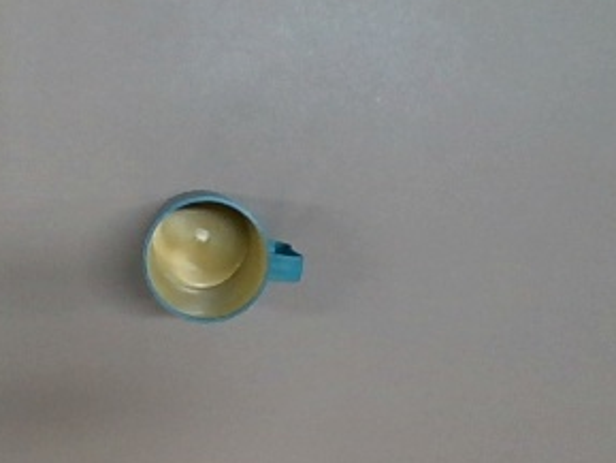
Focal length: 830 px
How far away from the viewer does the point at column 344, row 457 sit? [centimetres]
The point at column 344, row 457 sits about 65.9 centimetres away.
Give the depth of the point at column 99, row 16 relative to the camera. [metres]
Estimated at 0.589 metres.
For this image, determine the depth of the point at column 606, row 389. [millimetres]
I'd say 683 millimetres.
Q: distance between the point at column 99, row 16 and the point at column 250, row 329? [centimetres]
Estimated: 25.4 centimetres.
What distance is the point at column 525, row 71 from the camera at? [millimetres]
It's about 639 millimetres away.
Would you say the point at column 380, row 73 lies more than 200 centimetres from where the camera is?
no
